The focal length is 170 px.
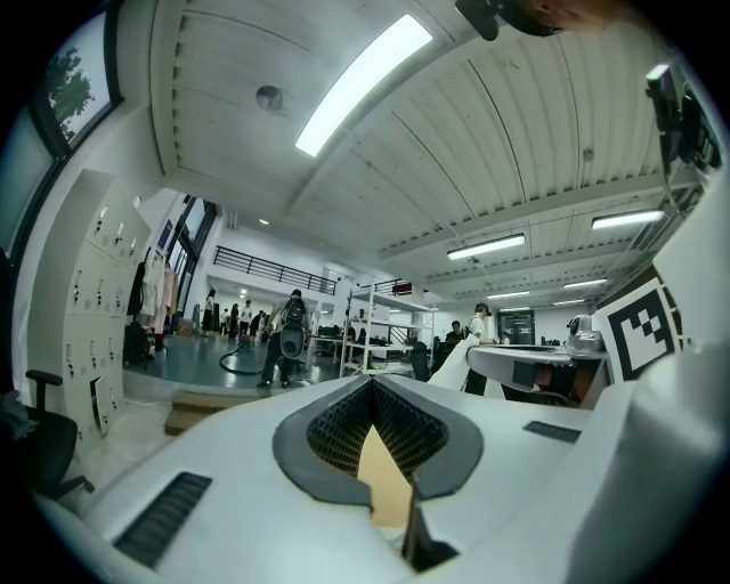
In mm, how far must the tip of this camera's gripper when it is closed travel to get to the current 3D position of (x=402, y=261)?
3697

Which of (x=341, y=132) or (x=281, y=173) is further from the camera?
(x=281, y=173)

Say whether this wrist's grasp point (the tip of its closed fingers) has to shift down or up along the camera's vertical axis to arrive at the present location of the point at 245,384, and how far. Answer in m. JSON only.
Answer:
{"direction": "down", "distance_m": 1.187}

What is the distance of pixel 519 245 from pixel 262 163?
3.939 m

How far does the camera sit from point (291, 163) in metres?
1.490

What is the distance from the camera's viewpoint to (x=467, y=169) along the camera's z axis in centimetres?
136.7

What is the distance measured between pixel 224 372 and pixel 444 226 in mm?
3946

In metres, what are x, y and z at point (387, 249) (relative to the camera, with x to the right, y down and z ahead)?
(0.369, -0.813, 3.220)

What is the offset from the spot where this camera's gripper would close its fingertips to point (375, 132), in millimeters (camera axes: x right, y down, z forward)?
(60, -1416, 1056)

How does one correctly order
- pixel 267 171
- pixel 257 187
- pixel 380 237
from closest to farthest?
pixel 267 171, pixel 257 187, pixel 380 237

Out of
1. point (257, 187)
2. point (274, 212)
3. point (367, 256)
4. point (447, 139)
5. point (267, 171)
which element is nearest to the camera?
point (447, 139)

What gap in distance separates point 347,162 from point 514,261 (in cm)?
361.9

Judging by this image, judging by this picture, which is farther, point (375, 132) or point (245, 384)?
point (245, 384)

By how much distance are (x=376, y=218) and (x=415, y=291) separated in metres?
2.177

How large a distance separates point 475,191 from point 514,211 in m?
0.621

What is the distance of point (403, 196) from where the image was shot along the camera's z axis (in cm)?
190.0

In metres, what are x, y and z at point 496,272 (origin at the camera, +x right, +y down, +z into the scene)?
(2.777, -0.427, 3.209)

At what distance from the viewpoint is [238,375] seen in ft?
6.780

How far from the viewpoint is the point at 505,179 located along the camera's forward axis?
1337mm

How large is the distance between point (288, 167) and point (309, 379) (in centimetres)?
302.9

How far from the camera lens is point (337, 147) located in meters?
1.172

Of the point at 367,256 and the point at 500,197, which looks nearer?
the point at 500,197

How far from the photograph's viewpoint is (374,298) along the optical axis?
2736mm

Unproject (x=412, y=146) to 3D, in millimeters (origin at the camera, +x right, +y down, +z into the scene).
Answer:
(399, -1310, 1257)

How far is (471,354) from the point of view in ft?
0.462

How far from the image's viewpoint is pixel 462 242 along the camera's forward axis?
237.5 cm

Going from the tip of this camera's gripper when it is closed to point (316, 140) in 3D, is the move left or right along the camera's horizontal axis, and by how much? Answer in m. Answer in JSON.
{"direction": "left", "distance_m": 0.376}
